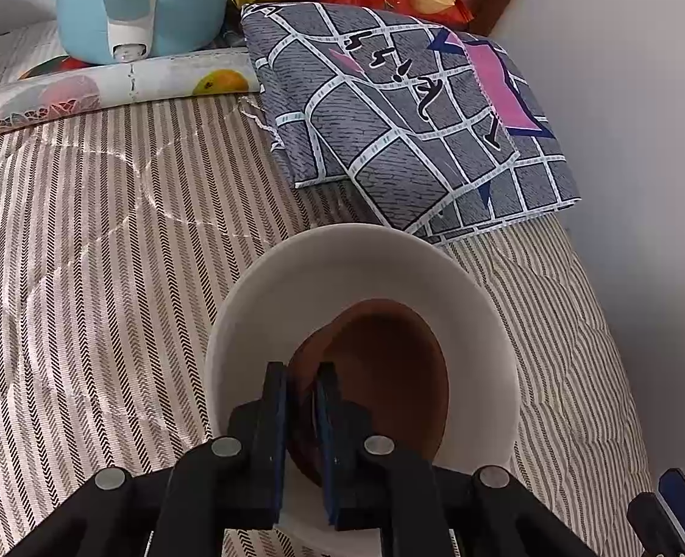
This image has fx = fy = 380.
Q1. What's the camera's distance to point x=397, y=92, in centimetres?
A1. 23.2 cm.

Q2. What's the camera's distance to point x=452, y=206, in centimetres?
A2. 25.2 cm.

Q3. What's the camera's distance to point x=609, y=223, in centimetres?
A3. 37.7 cm.

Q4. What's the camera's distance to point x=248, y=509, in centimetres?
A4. 6.1 cm.

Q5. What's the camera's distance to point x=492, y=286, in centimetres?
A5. 24.8 cm.

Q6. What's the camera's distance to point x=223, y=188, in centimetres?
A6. 20.4 cm.

